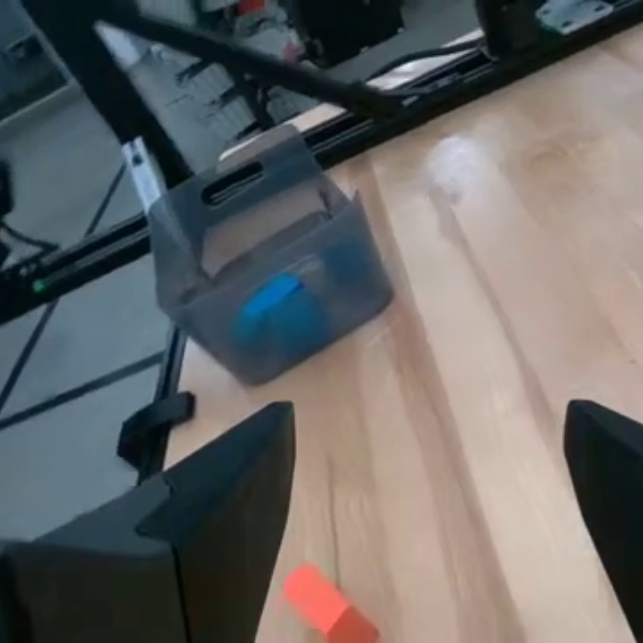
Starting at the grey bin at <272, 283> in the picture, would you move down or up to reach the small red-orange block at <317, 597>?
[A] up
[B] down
B

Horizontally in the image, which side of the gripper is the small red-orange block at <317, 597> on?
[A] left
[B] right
A

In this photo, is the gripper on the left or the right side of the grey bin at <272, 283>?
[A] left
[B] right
B

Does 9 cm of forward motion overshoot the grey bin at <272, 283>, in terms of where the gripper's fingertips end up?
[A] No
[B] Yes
A

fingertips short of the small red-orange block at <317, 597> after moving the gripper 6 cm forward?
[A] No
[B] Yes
B

